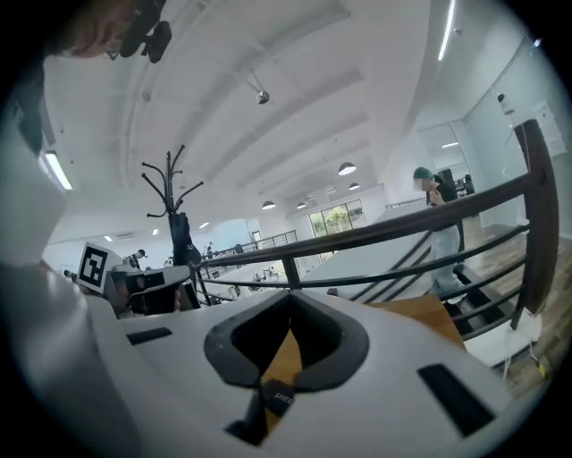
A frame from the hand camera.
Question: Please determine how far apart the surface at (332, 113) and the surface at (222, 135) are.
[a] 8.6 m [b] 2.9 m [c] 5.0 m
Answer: [b] 2.9 m

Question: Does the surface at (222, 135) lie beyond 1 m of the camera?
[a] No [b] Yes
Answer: [b] Yes

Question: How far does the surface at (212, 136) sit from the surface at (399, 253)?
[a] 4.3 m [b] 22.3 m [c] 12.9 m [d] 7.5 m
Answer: [a] 4.3 m

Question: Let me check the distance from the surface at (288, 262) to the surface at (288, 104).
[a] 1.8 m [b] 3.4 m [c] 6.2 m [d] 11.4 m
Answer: [b] 3.4 m

